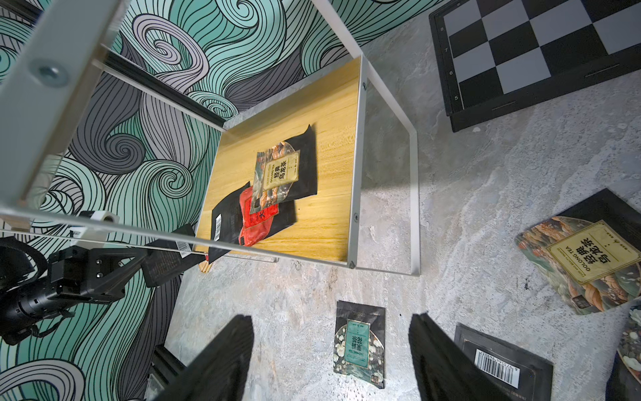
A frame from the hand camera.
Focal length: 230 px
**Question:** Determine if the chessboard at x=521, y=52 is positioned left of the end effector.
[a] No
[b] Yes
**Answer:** [a] No

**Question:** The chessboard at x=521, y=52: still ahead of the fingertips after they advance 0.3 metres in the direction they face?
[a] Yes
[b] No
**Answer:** [b] No

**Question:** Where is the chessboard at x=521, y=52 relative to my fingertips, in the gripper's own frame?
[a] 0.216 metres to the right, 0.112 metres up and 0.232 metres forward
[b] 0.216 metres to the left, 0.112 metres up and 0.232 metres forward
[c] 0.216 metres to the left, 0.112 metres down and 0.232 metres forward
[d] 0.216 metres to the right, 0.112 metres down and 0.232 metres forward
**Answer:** [a] 0.216 metres to the right, 0.112 metres up and 0.232 metres forward

